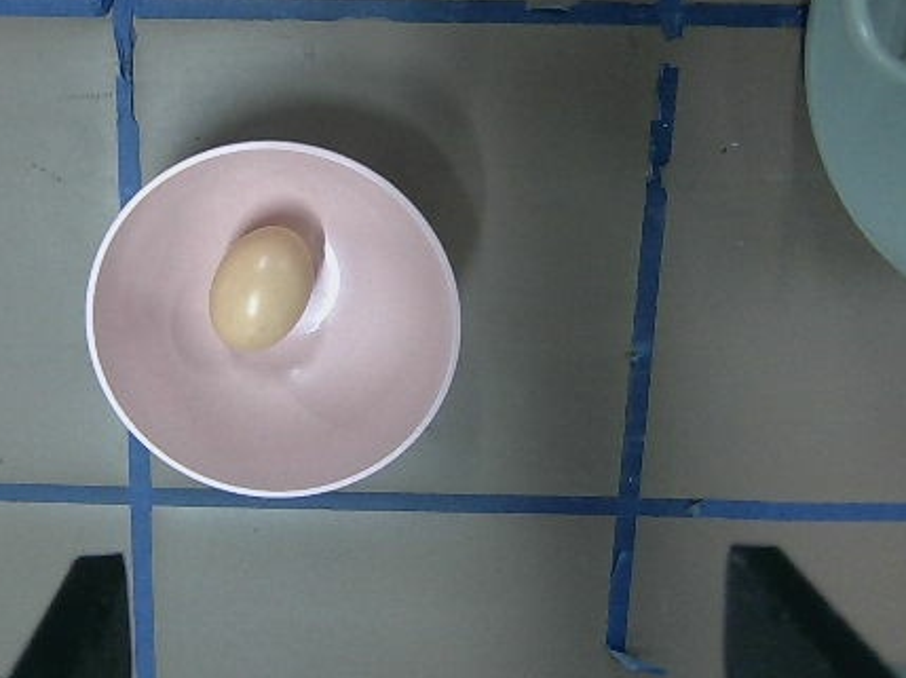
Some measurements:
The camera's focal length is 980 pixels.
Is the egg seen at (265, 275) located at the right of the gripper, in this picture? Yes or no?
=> no
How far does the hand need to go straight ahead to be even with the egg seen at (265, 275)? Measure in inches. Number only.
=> 10.5
